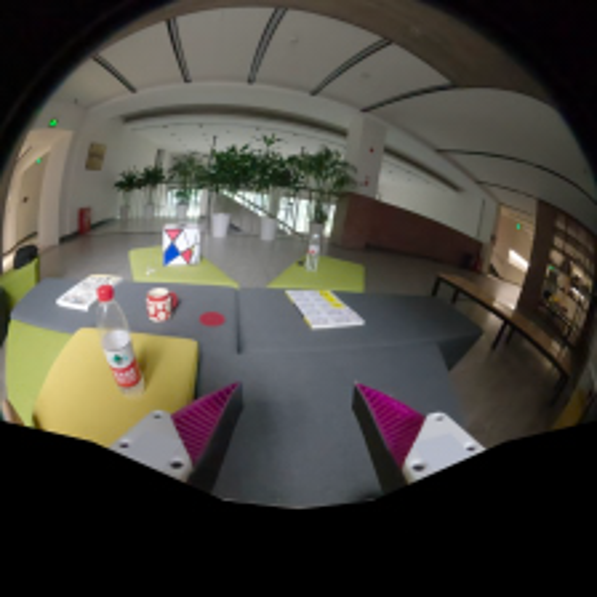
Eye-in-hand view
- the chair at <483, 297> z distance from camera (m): 1.8
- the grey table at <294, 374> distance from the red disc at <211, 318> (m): 0.4
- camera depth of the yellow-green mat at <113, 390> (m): 0.3
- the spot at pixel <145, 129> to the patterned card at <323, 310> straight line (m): 7.9
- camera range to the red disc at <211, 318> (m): 0.8
